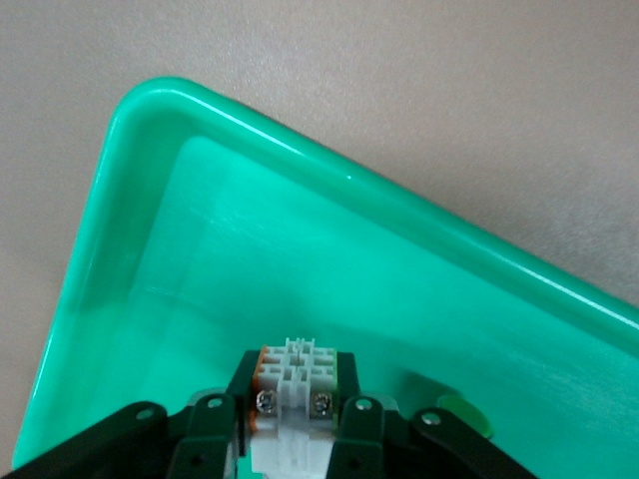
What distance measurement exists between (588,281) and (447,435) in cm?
11.0

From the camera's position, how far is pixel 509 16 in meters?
0.146

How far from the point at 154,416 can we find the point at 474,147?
15.1cm

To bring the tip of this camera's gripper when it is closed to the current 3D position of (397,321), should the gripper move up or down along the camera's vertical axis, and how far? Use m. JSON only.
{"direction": "up", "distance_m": 0.025}

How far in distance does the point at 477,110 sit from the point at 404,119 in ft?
0.096

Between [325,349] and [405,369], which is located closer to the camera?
[325,349]

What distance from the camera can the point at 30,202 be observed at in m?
0.195

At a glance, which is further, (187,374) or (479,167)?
(187,374)

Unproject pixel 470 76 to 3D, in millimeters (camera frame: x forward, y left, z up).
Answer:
(153, -59, 67)

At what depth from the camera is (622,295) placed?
0.544ft

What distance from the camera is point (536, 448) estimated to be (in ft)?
0.616

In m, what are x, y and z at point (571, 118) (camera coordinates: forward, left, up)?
(0.152, -0.099, 0.050)

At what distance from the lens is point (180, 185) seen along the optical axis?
0.591ft

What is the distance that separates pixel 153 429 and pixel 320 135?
125 millimetres

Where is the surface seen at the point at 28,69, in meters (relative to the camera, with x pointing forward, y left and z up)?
(0.178, 0.136, 0.081)

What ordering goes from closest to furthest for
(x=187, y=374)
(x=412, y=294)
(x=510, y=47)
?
(x=510, y=47)
(x=412, y=294)
(x=187, y=374)

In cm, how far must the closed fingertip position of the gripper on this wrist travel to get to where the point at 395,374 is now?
5.3

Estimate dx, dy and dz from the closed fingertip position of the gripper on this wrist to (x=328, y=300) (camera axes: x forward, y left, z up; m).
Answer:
(0.020, -0.013, 0.035)

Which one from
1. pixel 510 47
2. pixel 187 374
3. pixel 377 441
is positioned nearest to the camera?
pixel 377 441

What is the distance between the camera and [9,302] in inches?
8.38

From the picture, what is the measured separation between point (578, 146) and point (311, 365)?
5.37 inches

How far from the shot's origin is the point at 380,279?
0.178 meters

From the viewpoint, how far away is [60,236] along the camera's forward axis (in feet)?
0.649

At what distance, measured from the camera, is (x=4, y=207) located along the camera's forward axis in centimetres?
19.8

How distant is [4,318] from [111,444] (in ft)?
0.567

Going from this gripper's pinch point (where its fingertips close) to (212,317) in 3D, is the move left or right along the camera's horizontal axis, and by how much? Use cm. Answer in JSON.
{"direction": "left", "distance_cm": 4.6}

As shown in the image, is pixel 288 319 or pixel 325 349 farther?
pixel 288 319
